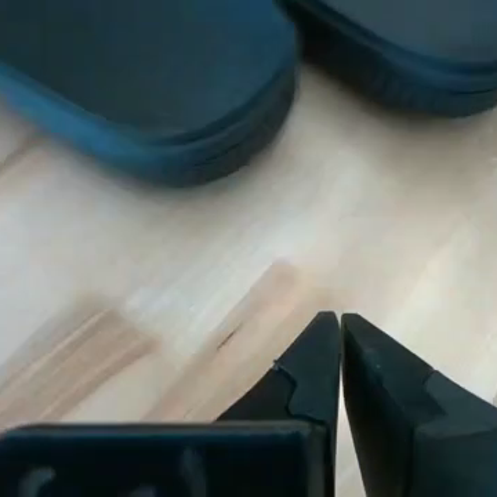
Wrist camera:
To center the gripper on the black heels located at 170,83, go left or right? left
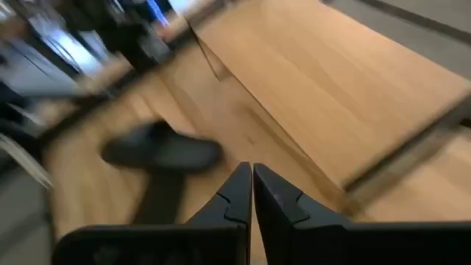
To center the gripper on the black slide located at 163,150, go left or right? left
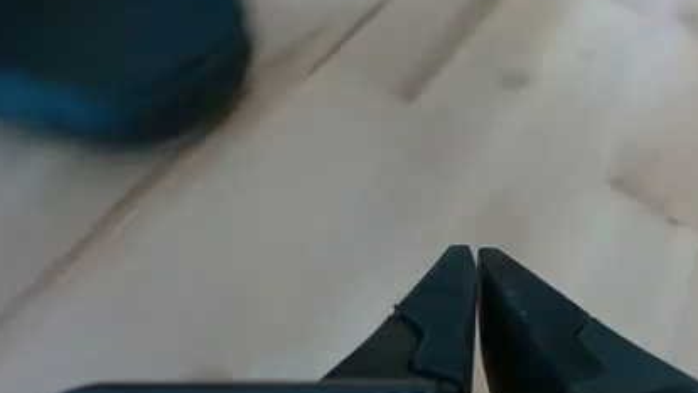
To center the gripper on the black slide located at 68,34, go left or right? left
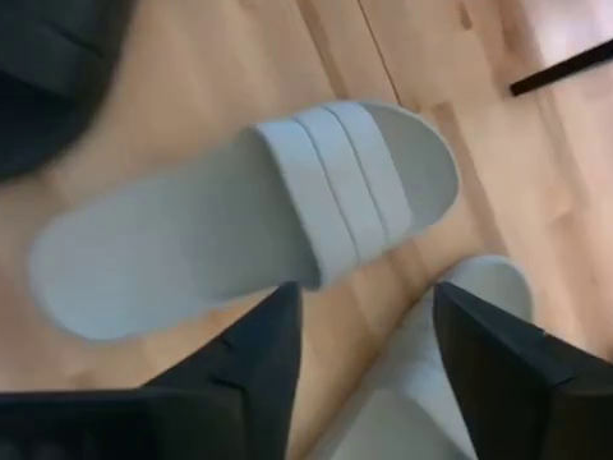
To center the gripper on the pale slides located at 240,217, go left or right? left
